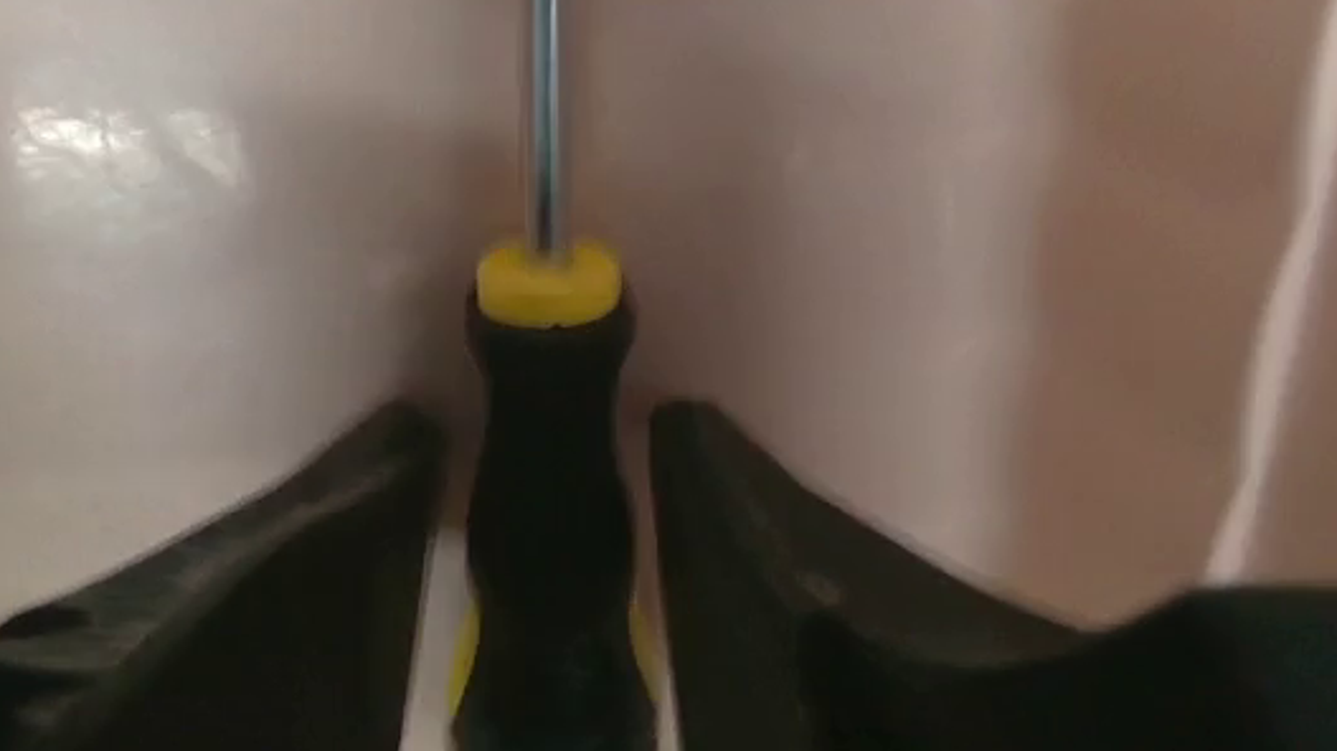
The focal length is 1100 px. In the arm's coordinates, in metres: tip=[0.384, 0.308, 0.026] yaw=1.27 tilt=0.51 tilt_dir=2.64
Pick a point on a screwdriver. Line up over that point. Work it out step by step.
Screwdriver: pixel (554, 663)
Spot straight below the gripper: (538, 418)
Error right in the image: about -0.001 m
Error up in the image: about -0.021 m
Image right, in the arm's axes = (cos(yaw), sin(yaw)) = (cos(1.27), sin(1.27)) = (0.296, 0.955)
Image up, in the arm's axes = (-sin(yaw), cos(yaw)) = (-0.955, 0.296)
Move = error right * image right + error up * image up = -0.001 * (0.296, 0.955) + (-0.021) * (-0.955, 0.296) = (0.020, -0.007) m
New position = tip + move = (0.384, 0.308) + (0.020, -0.007) = (0.404, 0.301) m
Distance to move = sqrt(0.020^2 + (-0.007)^2) = 0.021 m
Lined up already (within 0.02 m)? 0.021 >= 0.02, so no
